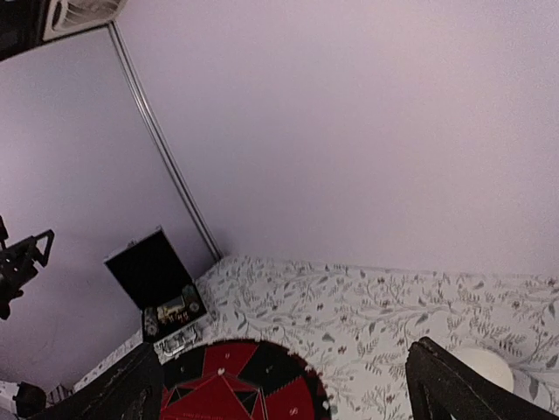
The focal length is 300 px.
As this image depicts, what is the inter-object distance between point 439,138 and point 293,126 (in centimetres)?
29.6

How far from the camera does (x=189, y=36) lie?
2.103 ft

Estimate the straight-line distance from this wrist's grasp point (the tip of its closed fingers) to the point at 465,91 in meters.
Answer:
0.453

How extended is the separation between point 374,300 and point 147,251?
63.3 cm

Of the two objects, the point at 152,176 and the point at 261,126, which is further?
the point at 152,176

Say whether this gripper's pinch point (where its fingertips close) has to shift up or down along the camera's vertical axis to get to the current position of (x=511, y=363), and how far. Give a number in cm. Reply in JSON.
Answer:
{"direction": "down", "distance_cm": 17.8}

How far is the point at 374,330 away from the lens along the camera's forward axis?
19.84 inches

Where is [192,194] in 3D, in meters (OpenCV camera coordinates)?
(-0.305, -0.046, 0.999)

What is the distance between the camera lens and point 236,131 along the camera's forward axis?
2.354 feet

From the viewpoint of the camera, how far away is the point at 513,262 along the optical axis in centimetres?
43.5

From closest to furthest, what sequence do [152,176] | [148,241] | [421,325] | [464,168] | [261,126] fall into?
[464,168] < [421,325] < [261,126] < [148,241] < [152,176]

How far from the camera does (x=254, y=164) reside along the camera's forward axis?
0.735 meters

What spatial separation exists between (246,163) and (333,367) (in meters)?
0.519

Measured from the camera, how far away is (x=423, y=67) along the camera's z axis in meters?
0.391

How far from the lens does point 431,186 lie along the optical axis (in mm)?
485

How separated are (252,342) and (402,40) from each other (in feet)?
2.098

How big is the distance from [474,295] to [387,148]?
32.2cm

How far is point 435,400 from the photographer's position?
0.076 metres

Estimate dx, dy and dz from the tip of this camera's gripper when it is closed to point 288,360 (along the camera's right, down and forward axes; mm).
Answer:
(13, 236, 420)

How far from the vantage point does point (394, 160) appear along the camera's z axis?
0.508 metres

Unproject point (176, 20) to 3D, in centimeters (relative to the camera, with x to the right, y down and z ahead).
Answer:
(-27.0, -48.6, 63.6)

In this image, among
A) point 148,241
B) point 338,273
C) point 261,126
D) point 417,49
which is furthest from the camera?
point 148,241

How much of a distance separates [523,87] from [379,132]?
263 millimetres

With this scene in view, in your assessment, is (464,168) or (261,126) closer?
(464,168)

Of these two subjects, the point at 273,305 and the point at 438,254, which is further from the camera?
the point at 273,305

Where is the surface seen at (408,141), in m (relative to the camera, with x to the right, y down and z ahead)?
(0.218, -0.114, 0.471)

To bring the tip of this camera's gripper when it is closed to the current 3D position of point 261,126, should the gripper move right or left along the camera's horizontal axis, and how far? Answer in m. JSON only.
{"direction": "left", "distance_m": 0.045}
